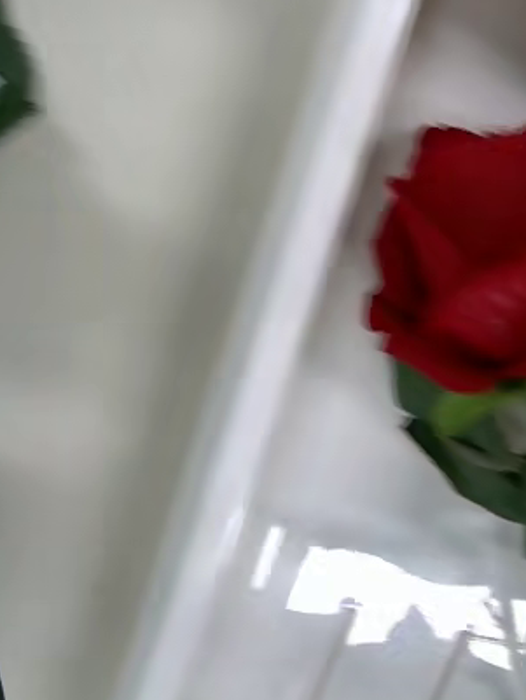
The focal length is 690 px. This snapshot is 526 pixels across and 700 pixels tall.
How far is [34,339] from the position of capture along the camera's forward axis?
0.22 meters

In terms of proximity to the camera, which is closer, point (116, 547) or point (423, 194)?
point (423, 194)

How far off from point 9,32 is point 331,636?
0.749 feet

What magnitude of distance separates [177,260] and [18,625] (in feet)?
0.48

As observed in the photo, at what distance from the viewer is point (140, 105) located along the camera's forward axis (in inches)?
7.97

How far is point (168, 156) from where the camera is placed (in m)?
0.21

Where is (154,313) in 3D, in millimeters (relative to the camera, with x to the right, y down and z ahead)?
(-35, -12, 223)

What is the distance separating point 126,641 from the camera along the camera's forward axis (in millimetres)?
260

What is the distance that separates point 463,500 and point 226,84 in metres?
0.16

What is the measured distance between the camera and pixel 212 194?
0.697 feet

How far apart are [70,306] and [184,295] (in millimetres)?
36

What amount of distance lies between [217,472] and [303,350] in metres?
0.05

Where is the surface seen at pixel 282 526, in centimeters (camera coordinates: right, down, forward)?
(0.7, 6.1, 24.1)

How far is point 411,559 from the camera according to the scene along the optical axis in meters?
0.25

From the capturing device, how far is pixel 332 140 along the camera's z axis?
0.566ft

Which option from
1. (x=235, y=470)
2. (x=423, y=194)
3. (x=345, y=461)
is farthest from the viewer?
(x=345, y=461)

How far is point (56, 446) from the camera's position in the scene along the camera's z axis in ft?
0.77

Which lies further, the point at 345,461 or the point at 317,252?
the point at 345,461

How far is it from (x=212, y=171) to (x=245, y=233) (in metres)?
0.02

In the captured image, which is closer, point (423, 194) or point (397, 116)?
point (423, 194)

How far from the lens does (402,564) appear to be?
25.0cm

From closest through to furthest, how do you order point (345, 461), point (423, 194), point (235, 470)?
point (423, 194)
point (235, 470)
point (345, 461)

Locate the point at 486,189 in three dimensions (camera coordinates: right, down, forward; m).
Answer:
(0.051, -0.037, 0.154)
